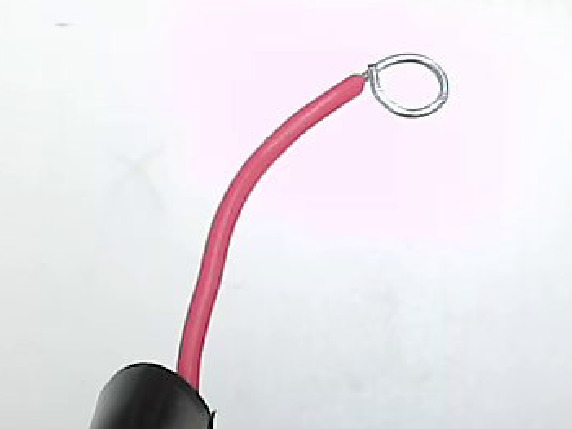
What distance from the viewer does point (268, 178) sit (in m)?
0.251

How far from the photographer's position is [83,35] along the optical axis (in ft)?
0.866

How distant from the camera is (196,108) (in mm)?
257

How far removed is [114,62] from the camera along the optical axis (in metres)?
0.261

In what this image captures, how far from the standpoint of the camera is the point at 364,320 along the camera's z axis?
240mm

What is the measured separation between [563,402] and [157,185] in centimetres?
10.1

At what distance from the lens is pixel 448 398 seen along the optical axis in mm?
233

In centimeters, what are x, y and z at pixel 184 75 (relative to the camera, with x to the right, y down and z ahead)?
(-2.3, -3.2, 26.0)

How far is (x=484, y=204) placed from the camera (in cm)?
25.0

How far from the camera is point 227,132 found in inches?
10.05

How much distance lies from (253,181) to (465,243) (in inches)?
1.93

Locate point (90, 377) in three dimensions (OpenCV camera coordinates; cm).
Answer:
(-4.1, 3.5, 23.2)

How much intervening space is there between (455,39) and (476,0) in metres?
0.013

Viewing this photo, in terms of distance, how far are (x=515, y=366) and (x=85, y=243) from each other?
0.097m

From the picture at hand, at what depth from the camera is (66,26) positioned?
0.265m

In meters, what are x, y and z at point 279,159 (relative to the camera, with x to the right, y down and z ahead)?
(-0.001, -0.012, 0.253)

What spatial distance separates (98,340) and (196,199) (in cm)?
3.8

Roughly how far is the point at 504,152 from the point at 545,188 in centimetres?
1.3
